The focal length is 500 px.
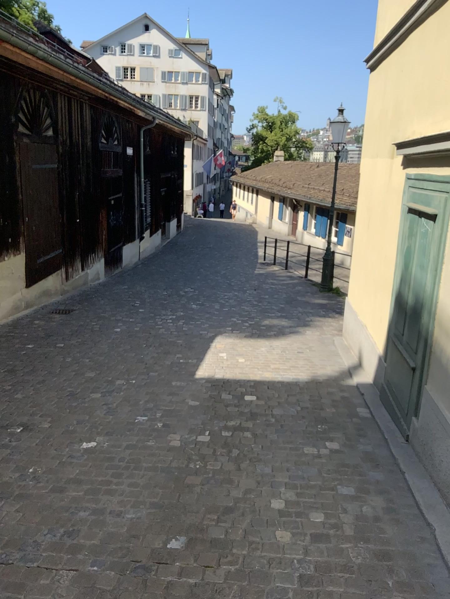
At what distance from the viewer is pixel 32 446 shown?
138 inches

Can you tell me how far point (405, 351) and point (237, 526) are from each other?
1.90 m

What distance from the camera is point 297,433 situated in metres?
3.78

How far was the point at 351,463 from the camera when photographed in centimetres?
327

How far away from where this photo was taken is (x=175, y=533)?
8.21 ft

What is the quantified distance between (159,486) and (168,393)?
1.70 metres

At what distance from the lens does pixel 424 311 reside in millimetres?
3340

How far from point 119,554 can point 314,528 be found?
38.1 inches

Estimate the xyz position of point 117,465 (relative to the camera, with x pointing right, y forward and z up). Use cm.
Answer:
(-70, 321, -108)

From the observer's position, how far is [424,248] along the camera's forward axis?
11.4ft

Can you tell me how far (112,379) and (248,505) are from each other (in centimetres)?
255

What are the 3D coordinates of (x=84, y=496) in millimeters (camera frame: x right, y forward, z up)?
(-803, 2844, -1127)

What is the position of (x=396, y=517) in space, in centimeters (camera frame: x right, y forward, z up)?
(91, 267, -117)

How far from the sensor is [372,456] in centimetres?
337

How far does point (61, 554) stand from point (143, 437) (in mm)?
1342

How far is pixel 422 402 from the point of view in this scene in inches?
128

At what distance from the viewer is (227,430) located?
12.5ft
